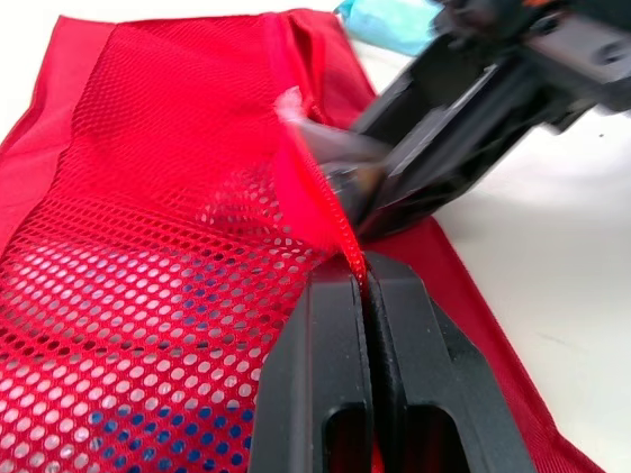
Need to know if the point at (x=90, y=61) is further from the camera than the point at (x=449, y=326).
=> Yes.
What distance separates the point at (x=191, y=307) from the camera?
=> Close to 12.3 cm.
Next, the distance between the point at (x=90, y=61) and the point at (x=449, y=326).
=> About 22.2 cm.
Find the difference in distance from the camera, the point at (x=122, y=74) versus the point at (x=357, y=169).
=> 8.4 cm.
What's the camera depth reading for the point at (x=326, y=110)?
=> 19.9 cm from the camera.
